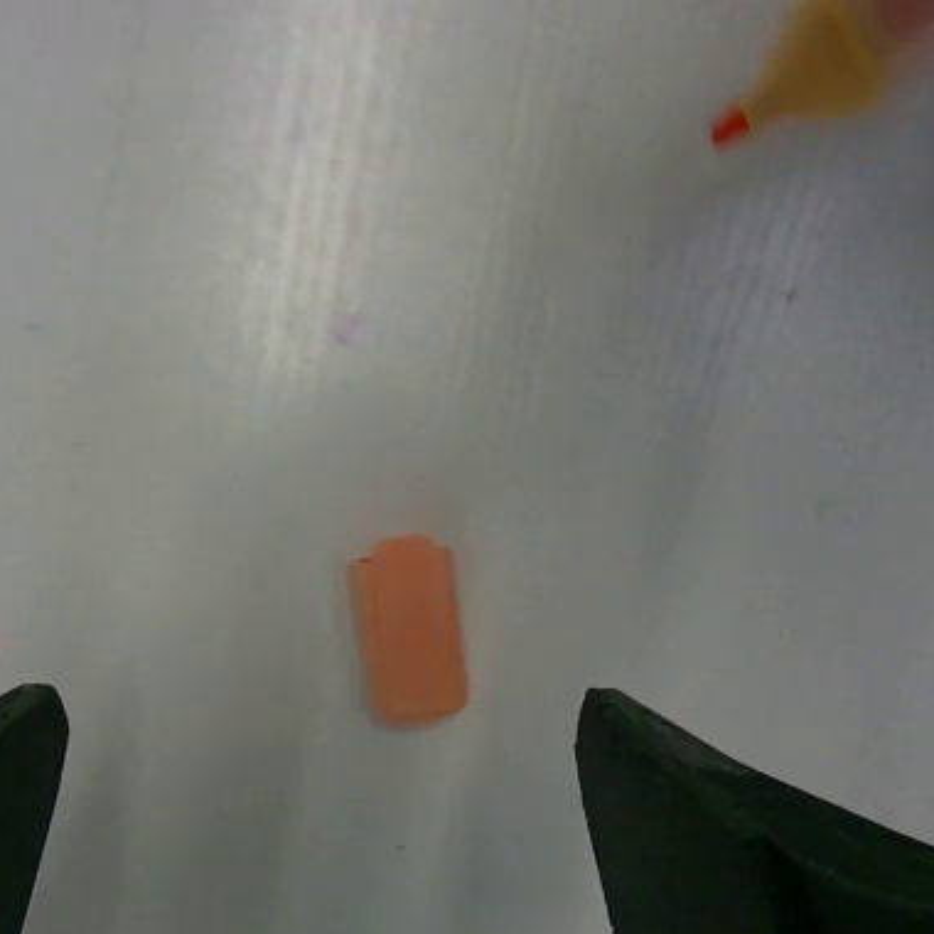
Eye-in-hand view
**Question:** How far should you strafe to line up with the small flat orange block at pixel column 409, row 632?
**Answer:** Best guess: 2 centimetres right.

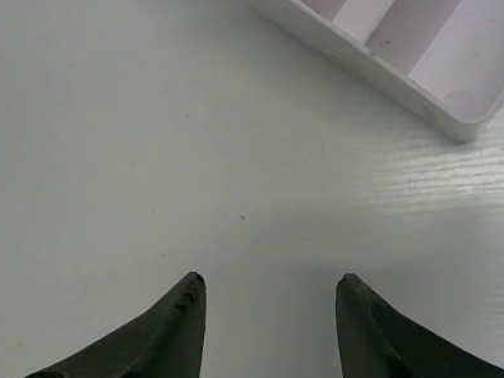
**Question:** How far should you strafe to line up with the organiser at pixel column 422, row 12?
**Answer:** Best guess: 6 centimetres right.

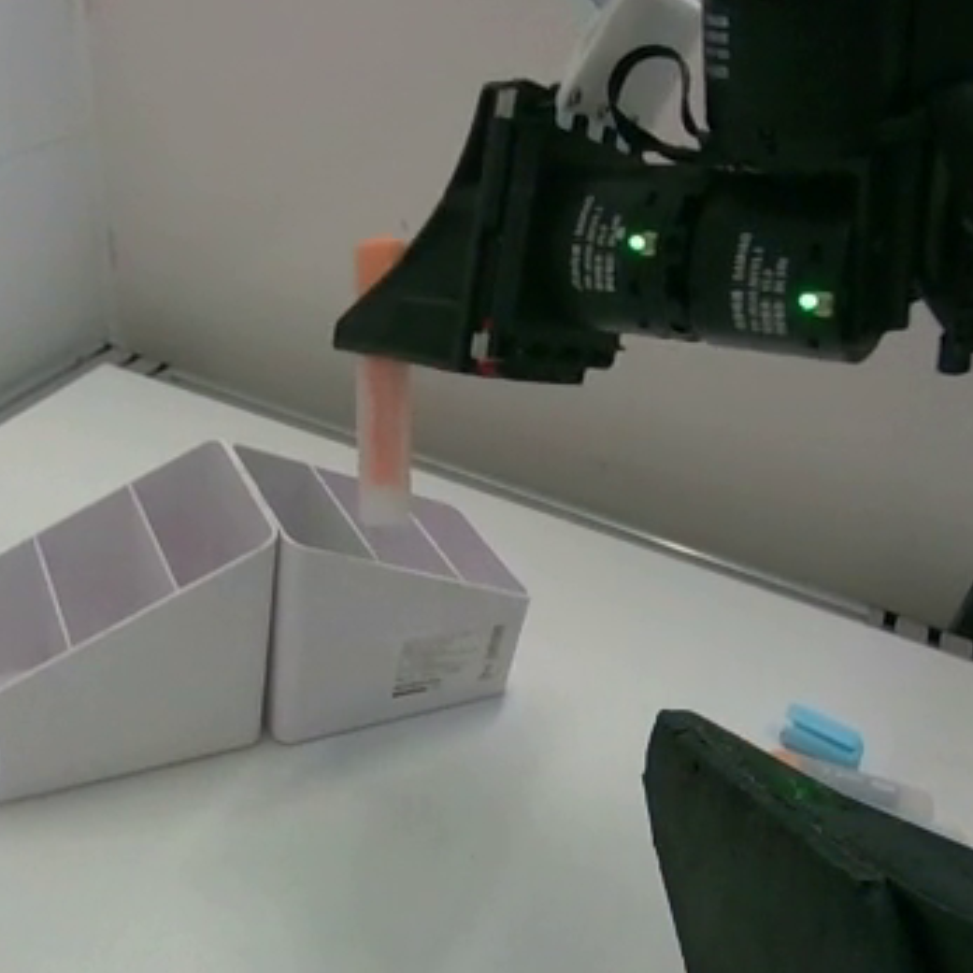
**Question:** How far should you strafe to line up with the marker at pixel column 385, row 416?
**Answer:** Best guess: 2 centimetres right.

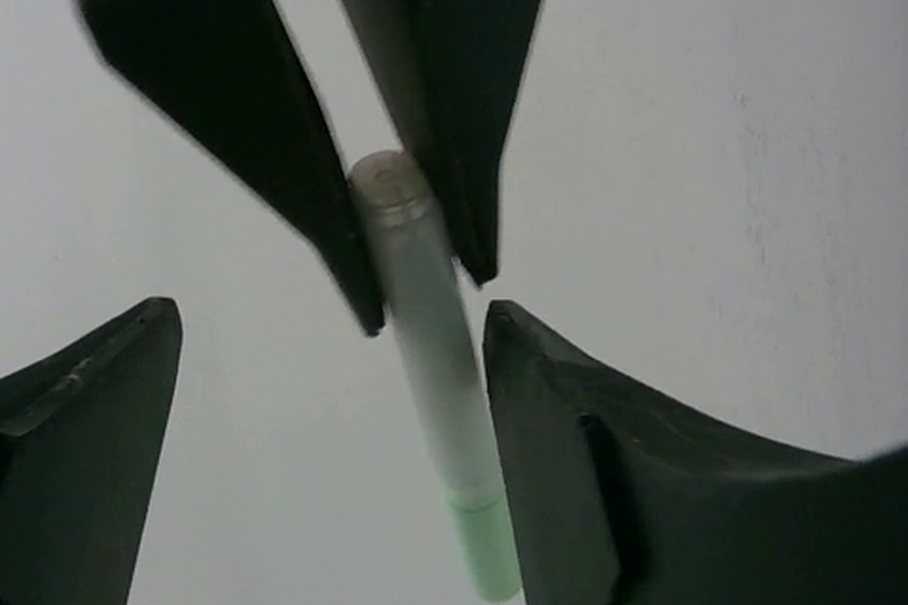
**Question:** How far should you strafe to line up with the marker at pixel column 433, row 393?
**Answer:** Best guess: 2 centimetres right.

